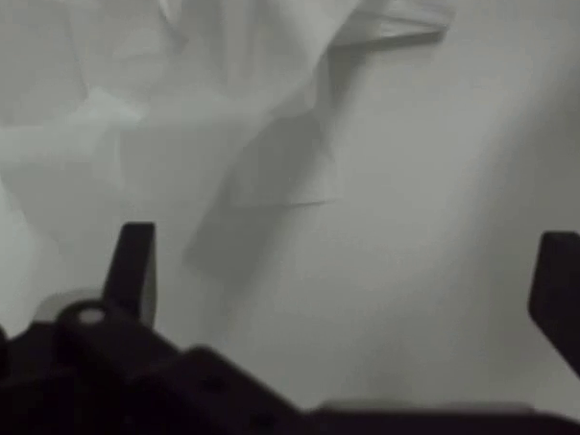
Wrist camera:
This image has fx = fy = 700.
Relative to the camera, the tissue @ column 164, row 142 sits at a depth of 11.8 in.
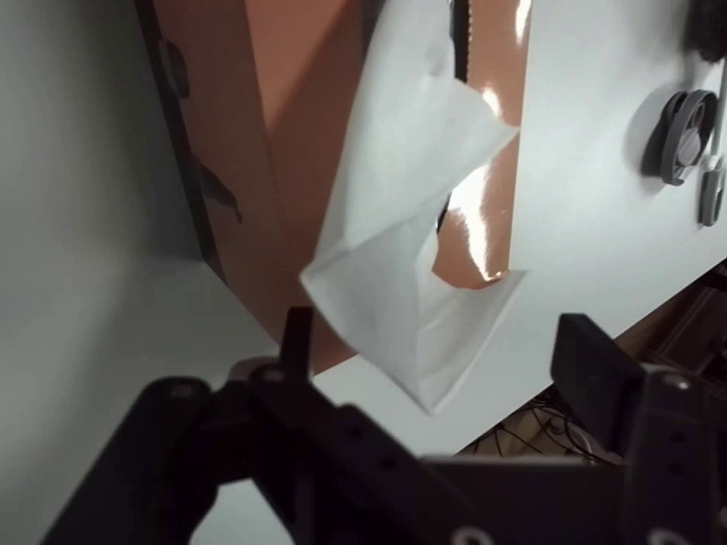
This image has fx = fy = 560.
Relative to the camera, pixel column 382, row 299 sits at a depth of 4.6 in.
